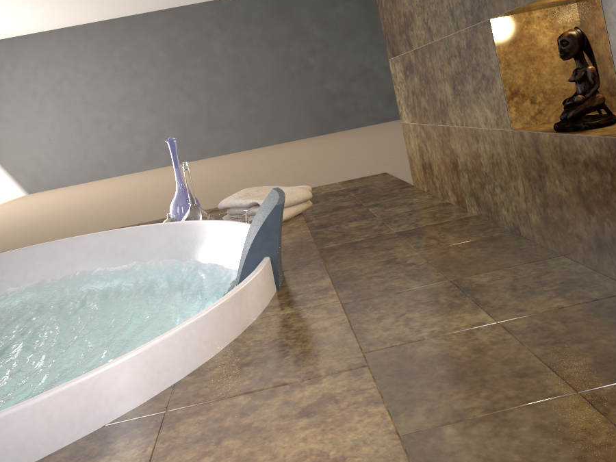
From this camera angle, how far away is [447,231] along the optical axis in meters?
2.25

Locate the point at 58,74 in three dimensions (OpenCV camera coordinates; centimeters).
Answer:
(-397, -244, 904)

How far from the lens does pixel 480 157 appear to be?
7.14ft

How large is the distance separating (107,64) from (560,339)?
9.08m

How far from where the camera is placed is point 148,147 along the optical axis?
369 inches

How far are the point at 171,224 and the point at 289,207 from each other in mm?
474

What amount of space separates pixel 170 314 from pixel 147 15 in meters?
8.47

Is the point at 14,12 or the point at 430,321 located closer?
the point at 430,321

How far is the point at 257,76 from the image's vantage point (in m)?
9.30

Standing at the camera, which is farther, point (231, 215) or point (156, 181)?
point (156, 181)

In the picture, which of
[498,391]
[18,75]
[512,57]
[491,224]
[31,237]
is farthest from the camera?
[18,75]

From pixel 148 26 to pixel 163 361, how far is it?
29.3ft

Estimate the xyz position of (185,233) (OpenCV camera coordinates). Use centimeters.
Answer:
(-46, 1, 228)

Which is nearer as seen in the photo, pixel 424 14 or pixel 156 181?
pixel 424 14

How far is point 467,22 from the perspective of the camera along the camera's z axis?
6.39ft

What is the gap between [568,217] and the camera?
165 centimetres

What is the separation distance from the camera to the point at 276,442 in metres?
0.88

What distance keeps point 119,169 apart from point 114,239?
7.39 metres

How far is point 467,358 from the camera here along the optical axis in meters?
1.28

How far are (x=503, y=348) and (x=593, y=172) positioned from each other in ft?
1.65

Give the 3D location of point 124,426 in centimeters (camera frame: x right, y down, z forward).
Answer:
(-29, 30, 101)

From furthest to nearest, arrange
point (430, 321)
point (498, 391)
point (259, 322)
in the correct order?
point (430, 321) > point (259, 322) > point (498, 391)

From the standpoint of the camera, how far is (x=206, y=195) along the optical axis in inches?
187
